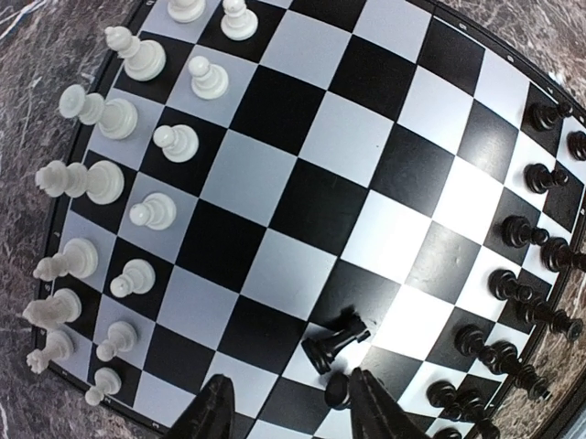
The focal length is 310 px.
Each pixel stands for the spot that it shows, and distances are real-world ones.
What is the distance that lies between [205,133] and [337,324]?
10.1 centimetres

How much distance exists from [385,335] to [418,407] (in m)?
0.054

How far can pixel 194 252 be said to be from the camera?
0.131 meters

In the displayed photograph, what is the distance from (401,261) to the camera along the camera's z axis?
13.1 cm

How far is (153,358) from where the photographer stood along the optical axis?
0.137m

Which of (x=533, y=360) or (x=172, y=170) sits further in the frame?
(x=533, y=360)

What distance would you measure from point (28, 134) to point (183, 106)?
116mm

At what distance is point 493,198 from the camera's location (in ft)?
0.418

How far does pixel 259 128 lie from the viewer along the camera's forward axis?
126mm

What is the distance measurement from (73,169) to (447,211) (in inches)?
6.14

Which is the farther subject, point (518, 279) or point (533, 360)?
point (533, 360)

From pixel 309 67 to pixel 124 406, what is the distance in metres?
0.201

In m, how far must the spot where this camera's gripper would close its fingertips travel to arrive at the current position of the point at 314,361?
0.028

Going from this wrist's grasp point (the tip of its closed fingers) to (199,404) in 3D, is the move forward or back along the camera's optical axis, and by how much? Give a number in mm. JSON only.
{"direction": "back", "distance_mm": 22}

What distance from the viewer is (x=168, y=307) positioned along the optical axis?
0.440 feet

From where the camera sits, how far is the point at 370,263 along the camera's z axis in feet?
0.429

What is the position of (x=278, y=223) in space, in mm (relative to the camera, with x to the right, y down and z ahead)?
(-3, 1, 130)

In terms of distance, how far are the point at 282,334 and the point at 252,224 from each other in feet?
0.167

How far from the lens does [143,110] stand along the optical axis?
0.126 meters

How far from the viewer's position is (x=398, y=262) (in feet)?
0.428

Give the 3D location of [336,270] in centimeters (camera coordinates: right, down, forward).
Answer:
(2.2, 2.1, 13.1)

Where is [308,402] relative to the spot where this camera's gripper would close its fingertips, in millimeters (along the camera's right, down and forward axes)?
(9, 36, 46)

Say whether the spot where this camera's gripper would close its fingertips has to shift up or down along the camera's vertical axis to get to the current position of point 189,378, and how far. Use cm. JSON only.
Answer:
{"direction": "down", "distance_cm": 2.4}

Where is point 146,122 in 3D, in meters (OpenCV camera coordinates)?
(-0.062, -0.044, 0.126)
